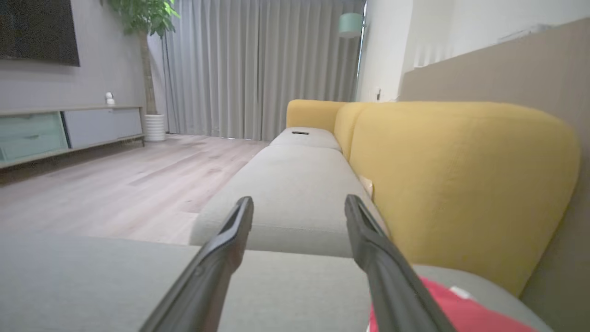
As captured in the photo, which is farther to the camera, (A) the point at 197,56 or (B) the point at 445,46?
(A) the point at 197,56

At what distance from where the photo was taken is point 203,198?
151.5cm

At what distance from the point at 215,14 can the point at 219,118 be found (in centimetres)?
148.6

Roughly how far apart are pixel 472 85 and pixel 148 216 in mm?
1633

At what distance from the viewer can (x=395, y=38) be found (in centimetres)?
174.9

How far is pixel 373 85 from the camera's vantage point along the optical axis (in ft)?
7.717

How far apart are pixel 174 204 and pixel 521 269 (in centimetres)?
155.5

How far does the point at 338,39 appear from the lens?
3262 millimetres

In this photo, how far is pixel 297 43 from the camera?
3.315 meters

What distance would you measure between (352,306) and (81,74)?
3.283 meters

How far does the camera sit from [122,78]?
2797 millimetres

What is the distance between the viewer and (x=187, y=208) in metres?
1.361

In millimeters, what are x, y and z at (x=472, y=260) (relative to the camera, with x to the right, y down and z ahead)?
(401, 173, 502)

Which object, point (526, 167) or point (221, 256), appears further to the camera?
point (526, 167)

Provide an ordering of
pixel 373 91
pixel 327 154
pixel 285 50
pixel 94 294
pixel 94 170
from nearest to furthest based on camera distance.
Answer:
1. pixel 94 294
2. pixel 327 154
3. pixel 94 170
4. pixel 373 91
5. pixel 285 50

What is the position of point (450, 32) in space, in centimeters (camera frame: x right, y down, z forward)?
(102.6, -100.3, 145.4)

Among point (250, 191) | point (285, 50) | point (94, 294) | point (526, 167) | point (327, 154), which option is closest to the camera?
point (94, 294)

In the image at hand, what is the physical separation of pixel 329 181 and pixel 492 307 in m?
0.597

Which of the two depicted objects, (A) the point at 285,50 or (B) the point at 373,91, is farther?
(A) the point at 285,50

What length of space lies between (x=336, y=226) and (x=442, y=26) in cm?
167.1

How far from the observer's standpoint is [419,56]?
151.7cm

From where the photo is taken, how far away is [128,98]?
2.935m

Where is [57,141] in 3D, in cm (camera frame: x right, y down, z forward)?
(-196.1, -35.4, 178.8)
